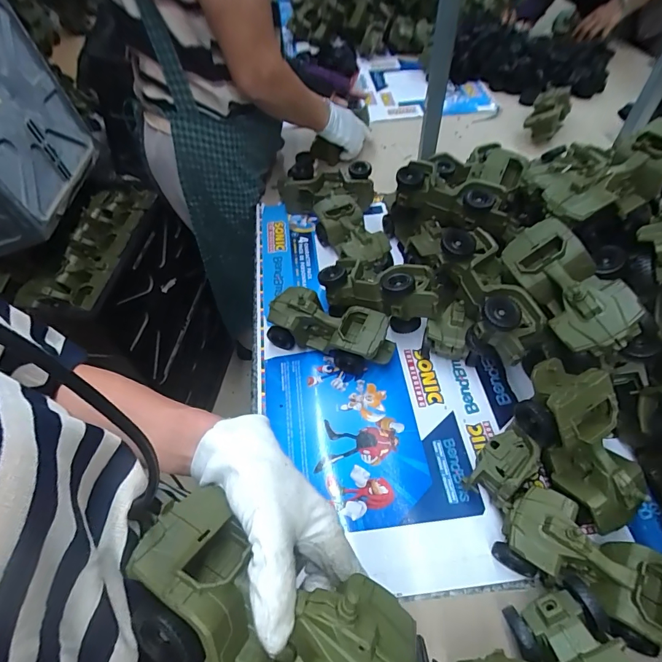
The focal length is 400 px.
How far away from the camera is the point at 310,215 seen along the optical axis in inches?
31.95

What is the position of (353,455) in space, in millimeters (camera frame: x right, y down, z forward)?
(29, 162, 520)

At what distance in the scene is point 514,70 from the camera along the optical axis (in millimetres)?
1118

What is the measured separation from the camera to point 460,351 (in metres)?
0.55

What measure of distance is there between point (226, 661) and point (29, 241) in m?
0.77

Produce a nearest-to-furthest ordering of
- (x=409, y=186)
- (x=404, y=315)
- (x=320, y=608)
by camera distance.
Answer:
(x=320, y=608)
(x=404, y=315)
(x=409, y=186)

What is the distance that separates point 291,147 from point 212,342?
606 millimetres

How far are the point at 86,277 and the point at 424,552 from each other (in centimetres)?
79.5

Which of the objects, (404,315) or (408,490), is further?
(404,315)

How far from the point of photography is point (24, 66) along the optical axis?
2.626 feet

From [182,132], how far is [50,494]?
0.66 meters

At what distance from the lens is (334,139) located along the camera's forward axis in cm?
87.2

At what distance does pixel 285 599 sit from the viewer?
22.4 cm

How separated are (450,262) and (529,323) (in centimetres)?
13.1

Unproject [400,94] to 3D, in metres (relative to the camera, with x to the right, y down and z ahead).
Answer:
(0.219, -0.749, 1.274)

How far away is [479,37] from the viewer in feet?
3.66

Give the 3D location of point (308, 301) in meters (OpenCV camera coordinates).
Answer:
(-0.033, -0.043, 0.584)

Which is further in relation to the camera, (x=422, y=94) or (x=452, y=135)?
(x=422, y=94)

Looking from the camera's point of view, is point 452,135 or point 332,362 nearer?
point 332,362

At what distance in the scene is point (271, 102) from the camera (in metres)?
0.66

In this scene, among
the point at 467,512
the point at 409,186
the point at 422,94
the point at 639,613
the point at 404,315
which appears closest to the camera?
the point at 639,613

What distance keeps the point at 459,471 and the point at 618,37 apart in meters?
1.48

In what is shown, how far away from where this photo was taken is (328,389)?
1.915ft
